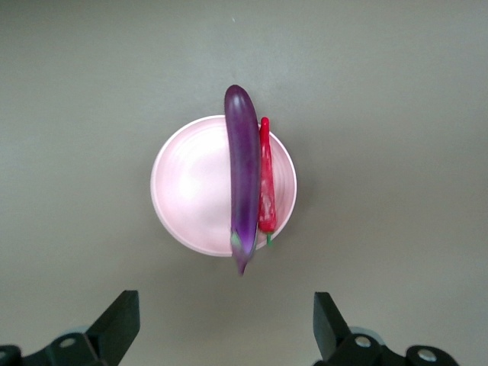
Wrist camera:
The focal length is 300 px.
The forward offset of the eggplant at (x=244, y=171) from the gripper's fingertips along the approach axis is 21.0 cm.
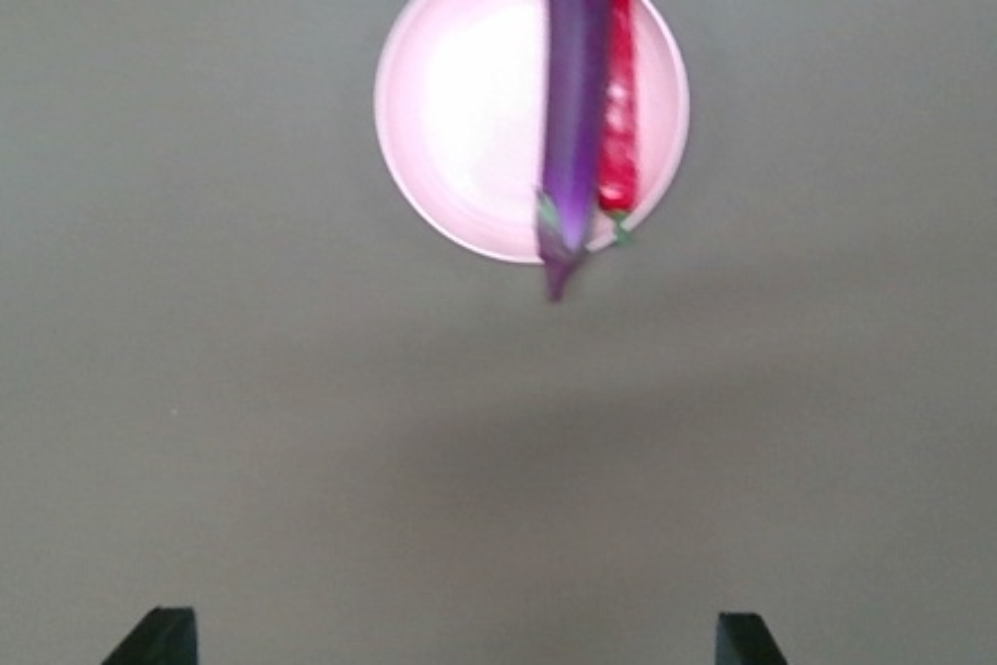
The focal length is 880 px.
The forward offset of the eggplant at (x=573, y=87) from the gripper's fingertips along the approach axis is 37.7 cm.
